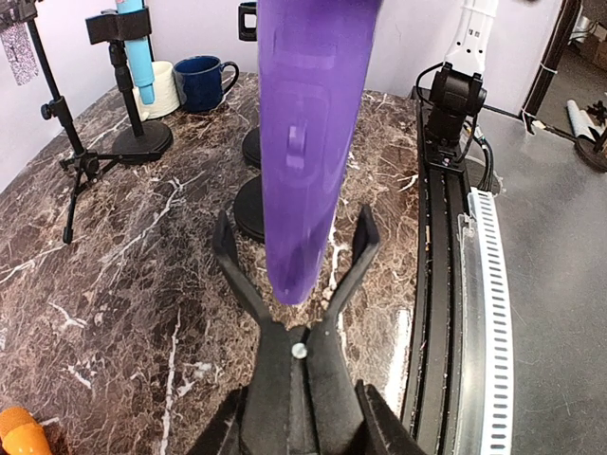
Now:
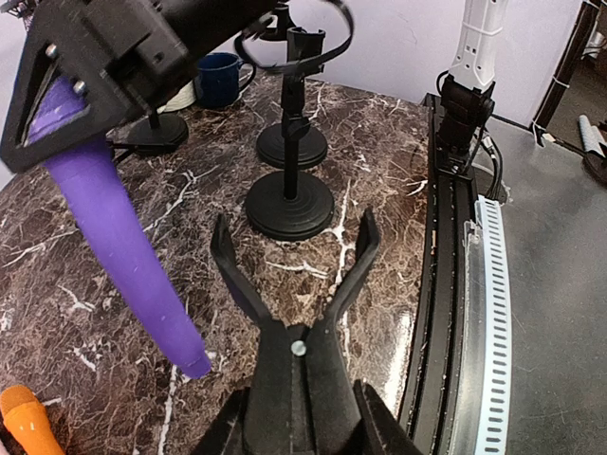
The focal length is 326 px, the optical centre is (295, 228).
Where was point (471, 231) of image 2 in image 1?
[466, 225]
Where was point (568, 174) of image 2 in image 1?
[560, 161]
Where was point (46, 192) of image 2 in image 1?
[33, 208]
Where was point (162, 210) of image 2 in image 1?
[150, 220]
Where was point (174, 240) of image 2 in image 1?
[163, 250]
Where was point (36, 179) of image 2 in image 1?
[23, 195]
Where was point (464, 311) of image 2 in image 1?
[462, 307]
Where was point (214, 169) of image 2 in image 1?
[201, 175]
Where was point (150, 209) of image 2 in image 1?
[137, 220]
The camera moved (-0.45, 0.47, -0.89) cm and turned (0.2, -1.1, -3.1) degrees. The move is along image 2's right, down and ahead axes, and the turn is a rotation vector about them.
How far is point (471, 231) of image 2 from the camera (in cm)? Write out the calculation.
In image 1: (466, 225)
Lens distortion: too large to triangulate
Depth ≈ 41.1 cm
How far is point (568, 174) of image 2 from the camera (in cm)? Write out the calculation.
In image 1: (560, 161)
Lens distortion: too large to triangulate
Depth ≈ 53.7 cm
